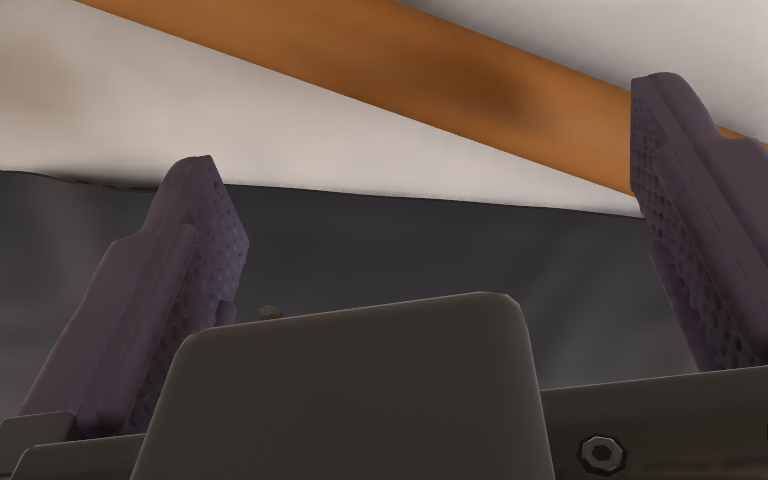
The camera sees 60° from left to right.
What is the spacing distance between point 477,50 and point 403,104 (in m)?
0.023

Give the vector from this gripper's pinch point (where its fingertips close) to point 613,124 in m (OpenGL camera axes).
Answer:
(0.053, 0.014, -0.021)

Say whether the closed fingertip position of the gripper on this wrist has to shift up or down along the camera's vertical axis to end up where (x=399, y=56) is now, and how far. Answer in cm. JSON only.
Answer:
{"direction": "up", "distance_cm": 2.9}

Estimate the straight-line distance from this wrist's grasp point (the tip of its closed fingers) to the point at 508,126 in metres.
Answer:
0.034

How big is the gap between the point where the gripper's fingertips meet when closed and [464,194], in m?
0.071

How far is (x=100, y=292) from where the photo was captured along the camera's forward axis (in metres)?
0.122

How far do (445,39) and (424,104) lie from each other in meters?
0.017

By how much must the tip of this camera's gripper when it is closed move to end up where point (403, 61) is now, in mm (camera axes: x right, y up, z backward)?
(-4, 28, -10)

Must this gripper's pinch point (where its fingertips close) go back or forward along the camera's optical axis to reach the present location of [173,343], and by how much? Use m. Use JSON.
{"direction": "back", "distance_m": 0.032}

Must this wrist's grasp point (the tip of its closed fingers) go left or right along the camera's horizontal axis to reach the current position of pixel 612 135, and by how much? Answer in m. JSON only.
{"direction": "right", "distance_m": 0.053}

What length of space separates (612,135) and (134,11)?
0.416 feet

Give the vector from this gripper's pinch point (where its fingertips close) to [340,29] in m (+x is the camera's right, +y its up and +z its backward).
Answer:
(-0.019, 0.035, -0.006)

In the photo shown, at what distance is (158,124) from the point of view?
212mm

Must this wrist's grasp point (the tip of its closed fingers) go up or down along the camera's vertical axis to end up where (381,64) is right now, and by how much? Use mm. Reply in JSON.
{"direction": "up", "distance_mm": 27}

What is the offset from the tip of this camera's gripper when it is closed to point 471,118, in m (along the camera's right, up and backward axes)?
(0.014, 0.015, -0.019)

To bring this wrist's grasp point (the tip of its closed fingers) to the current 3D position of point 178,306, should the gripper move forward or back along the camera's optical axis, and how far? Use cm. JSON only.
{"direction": "back", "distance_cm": 2.9}

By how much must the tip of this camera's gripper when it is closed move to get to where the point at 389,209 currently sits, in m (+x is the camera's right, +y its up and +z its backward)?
(-0.007, -0.007, -0.071)

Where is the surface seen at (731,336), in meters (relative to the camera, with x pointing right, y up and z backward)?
(0.052, -0.014, -0.100)

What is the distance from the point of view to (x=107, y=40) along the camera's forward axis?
0.638 feet

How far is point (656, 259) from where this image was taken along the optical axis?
5.17 inches
